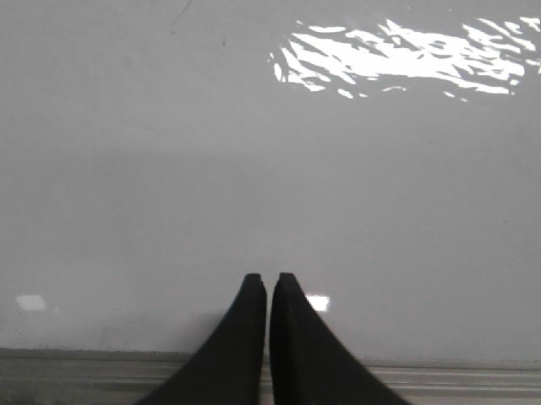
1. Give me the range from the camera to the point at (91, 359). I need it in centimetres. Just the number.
13.9
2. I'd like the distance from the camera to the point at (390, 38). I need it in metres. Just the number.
0.158
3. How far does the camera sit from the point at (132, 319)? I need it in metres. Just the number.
0.140
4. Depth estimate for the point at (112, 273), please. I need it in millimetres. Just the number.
143
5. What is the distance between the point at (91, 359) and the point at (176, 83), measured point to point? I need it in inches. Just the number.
3.9
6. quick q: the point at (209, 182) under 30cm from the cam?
yes
